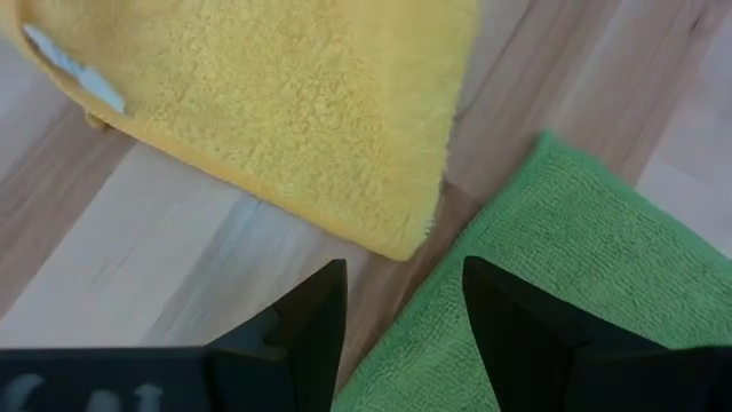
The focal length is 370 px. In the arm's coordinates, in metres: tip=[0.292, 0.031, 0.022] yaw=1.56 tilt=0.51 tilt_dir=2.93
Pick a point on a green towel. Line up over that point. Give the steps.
Green towel: pixel (570, 230)
Where the gripper would land: (387, 273)
Gap right in the image ≈ 0.071 m
Gap up in the image ≈ 0.016 m
Image right, in the arm's axes = (cos(yaw), sin(yaw)) = (cos(1.56), sin(1.56)) = (0.011, 1.000)
Image up, in the arm's axes = (-sin(yaw), cos(yaw)) = (-1.000, 0.011)
Move = gap right × image right + gap up × image up = 0.071 × (0.011, 1.000) + 0.016 × (-1.000, 0.011) = (-0.015, 0.071) m
Target = tip + move = (0.292, 0.031) + (-0.015, 0.071) = (0.277, 0.102) m
Distance to move = √((-0.015)² + 0.071²) = 0.073 m
Already lined up (within 0.02 m)? 0.073 ≥ 0.02, so no
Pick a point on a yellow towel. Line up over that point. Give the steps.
Yellow towel: pixel (291, 92)
Where the gripper would land: (387, 273)
Gap right in the image ≈ -0.037 m
Gap up in the image ≈ 0.066 m
Image right, in the arm's axes = (cos(yaw), sin(yaw)) = (cos(1.56), sin(1.56)) = (0.011, 1.000)
Image up, in the arm's axes = (-sin(yaw), cos(yaw)) = (-1.000, 0.011)
Move = gap right × image right + gap up × image up = -0.037 × (0.011, 1.000) + 0.066 × (-1.000, 0.011) = (-0.066, -0.036) m
Target = tip + move = (0.292, 0.031) + (-0.066, -0.036) = (0.226, -0.005) m
Distance to move = √((-0.066)² + (-0.036)²) = 0.075 m
Already lined up (within 0.02 m)? 0.075 ≥ 0.02, so no
